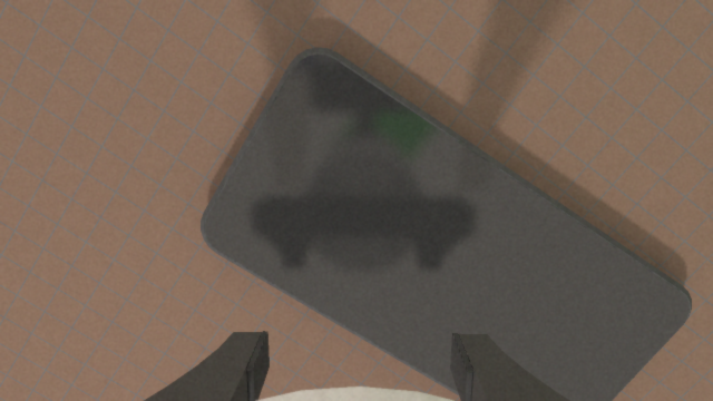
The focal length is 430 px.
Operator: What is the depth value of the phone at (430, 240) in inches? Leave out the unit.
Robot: 5.2
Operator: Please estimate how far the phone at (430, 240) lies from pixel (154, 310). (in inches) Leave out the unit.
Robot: 3.8
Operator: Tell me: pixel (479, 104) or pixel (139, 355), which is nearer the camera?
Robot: pixel (479, 104)
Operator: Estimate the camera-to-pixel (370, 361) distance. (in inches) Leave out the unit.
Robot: 6.0
